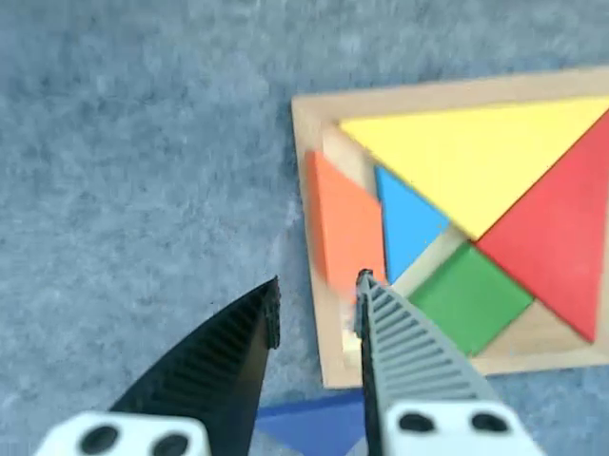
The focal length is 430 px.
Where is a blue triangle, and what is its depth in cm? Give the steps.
Location: (413, 222)
Edges: (383, 225), (446, 218)
Size in pixels = √((446 - 383)² + (225 - 218)²) = 63 px
Physical size ≈ 2.3 cm
Depth = focal length · physical size / size in pixels = 430 · 2.3 / 63 = 15.7 cm
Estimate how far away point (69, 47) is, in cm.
15.3
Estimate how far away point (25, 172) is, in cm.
16.4
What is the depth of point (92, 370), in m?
0.186
